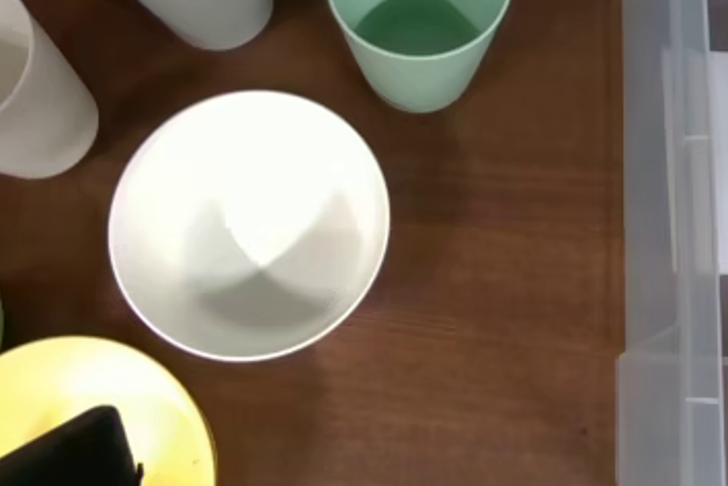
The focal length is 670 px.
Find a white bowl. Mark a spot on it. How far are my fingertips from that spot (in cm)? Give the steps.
Where the fingertips would meet: at (450, 440), depth ≈ 9.5 cm
White bowl: at (253, 210), depth ≈ 33.2 cm
Ahead = object depth - fingertip depth = 33.2 - 9.5 = 23.7 cm
Right of the fingertips ≈ -10.1 cm
Down from the fingertips ≈ -3.1 cm
Distance = √(ahead² + right² + down²) = √(23.7² + (-10.1)² + (-3.1)²) = 25.9 cm
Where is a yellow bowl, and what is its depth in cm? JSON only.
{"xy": [60, 376], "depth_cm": 28.5}
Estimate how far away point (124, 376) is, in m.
0.286
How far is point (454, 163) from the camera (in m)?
0.349
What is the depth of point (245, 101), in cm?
30.3
